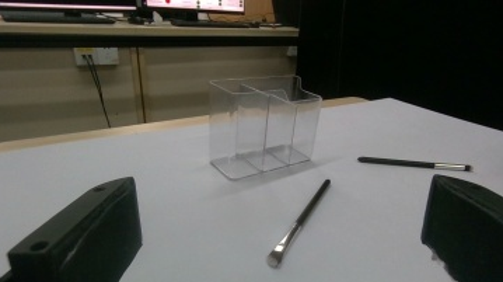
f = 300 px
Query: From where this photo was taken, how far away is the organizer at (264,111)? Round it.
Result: 0.33 m.
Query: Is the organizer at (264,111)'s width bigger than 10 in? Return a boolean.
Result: False
